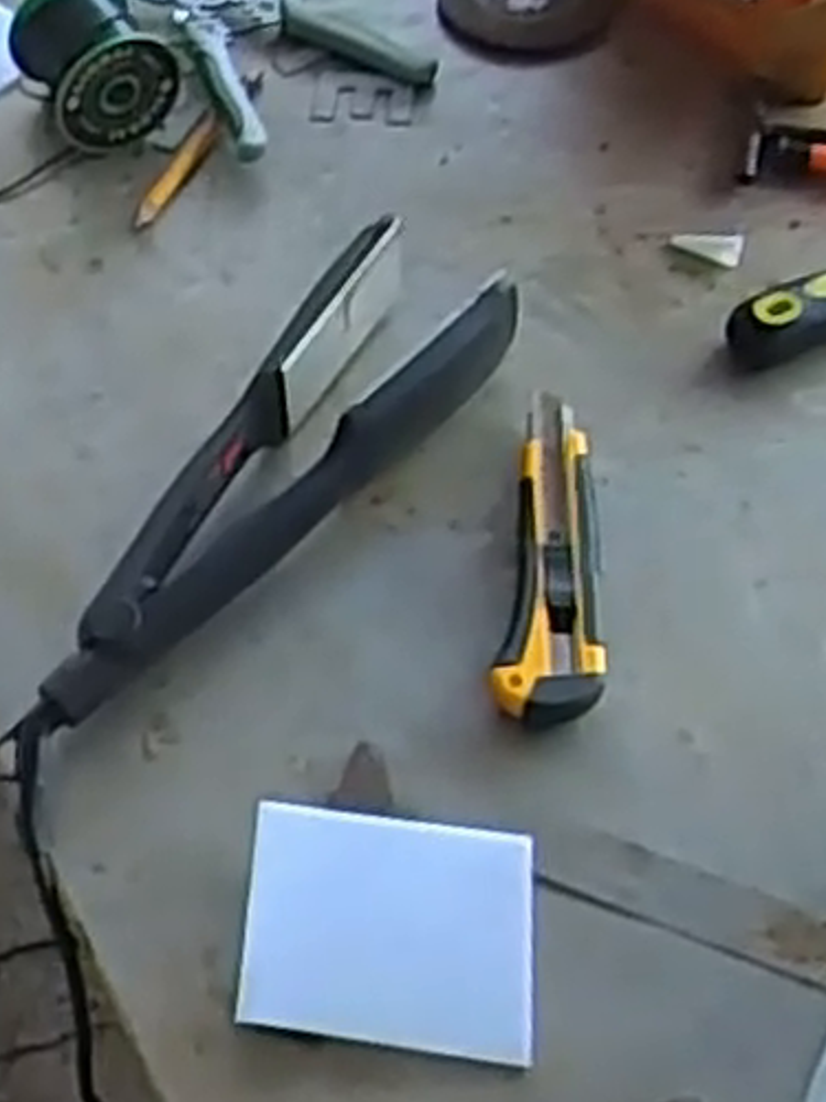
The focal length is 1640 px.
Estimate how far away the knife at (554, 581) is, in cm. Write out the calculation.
Opposite edges: (572, 409), (527, 727)
Actual size across the line of sight ≈ 13.5 cm
Size in pixels = √((572 - 527)² + (727 - 409)²) = 321 px
Depth = focal length × actual size / size in pixels = 1640 × 13.5 / 321 = 69.0 cm
